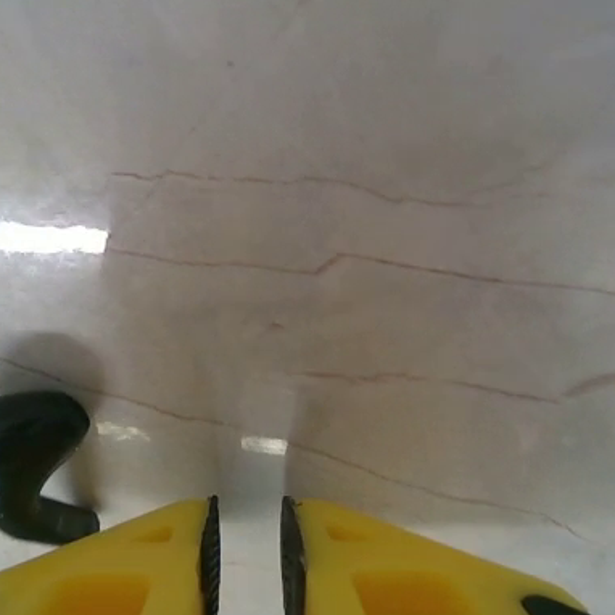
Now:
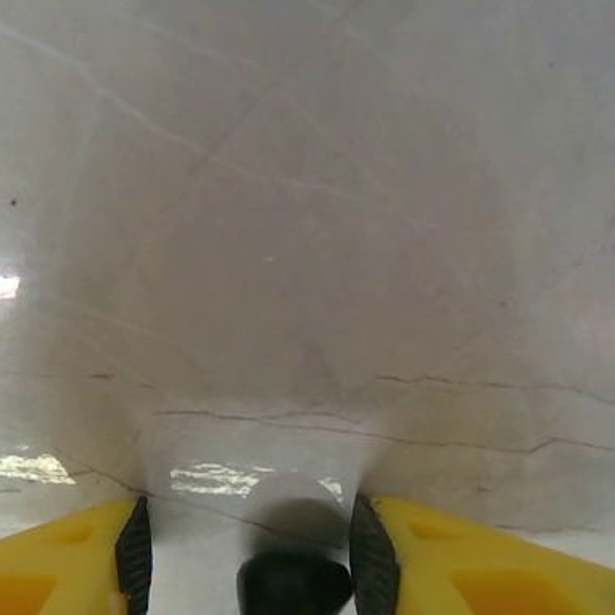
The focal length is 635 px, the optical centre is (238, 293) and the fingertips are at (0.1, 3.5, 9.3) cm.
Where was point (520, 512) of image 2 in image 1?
[327, 356]
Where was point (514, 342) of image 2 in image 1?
[257, 117]
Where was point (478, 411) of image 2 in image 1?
[242, 217]
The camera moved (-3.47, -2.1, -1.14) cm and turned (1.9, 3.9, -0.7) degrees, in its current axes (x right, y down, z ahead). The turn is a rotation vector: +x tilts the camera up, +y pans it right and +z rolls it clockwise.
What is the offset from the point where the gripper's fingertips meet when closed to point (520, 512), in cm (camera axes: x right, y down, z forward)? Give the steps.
In image 1: (327, 356)
Lens distortion: small
Corrected for the turn = (327, 356) rotated by (-1.9, -3.9, 0.7) degrees = (283, 378)
Parallax in x = 283 - 520 = -237 px
Pixels from centre = 283 - 238 = 45 px
Depth = (focal length * move right - pixels from centre * move ahead) / parallax = (635 * (-3.47) - 45 * (-1.14)) / (-237) = (-2203.45 - (-51.3)) / (-237) = -2152.15 / (-237) = 9.1 cm
Right of the camera = (x - centre x) * depth / focal length = (520 - 238) * 9.1 / 635 = 4.0 cm
Down from the camera = (y - centre y) * depth / focal length = (512 - 293) * 9.1 / 635 = 3.1 cm
From the fingertips = (right, down, depth) - fingertips = (4.0, 3.1, 9.1) - (0.1, 3.5, 9.3) = (3.9, -0.4, -0.2) cm
Would the fingertips close on that exact spot? maybe
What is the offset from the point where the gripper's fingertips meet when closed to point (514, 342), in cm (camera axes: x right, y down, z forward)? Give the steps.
In image 1: (257, 117)
Lens distortion: small
Corrected for the turn = (257, 117) rotated by (-1.9, -3.9, 0.7) degrees = (216, 139)
Parallax in x = 216 - 514 = -298 px
Pixels from centre = 216 - 238 = -22 px
Depth = (focal length * move right - pixels from centre * move ahead) / parallax = (635 * (-3.47) - (-22) * (-1.14)) / (-298) = (-2203.45 - 25.08) / (-298) = -2228.53 / (-298) = 7.5 cm
Right of the camera = (x - centre x) * depth / focal length = (514 - 238) * 7.5 / 635 = 3.3 cm
Down from the camera = (y - centre y) * depth / focal length = (342 - 293) * 7.5 / 635 = 0.6 cm
From the fingertips = (right, down, depth) - fingertips = (3.3, 0.6, 7.5) - (0.1, 3.5, 9.3) = (3.2, -2.9, -1.8) cm
Would the fingertips close on that exact spot? no
